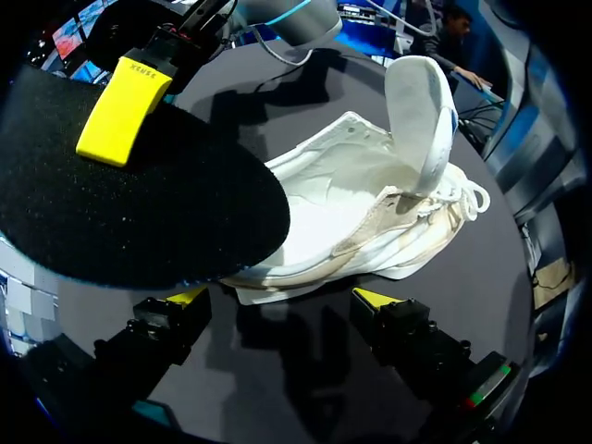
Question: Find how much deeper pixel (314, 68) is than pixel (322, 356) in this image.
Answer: 22.2 centimeters

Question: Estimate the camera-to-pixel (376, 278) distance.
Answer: 17.4 centimeters

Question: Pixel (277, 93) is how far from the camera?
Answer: 31.9 centimeters

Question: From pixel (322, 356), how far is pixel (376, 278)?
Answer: 9.2 centimeters

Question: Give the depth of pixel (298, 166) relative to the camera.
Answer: 13.2 centimeters

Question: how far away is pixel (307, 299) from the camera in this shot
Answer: 17.3 centimeters

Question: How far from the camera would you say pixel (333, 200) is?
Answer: 16.6 centimeters

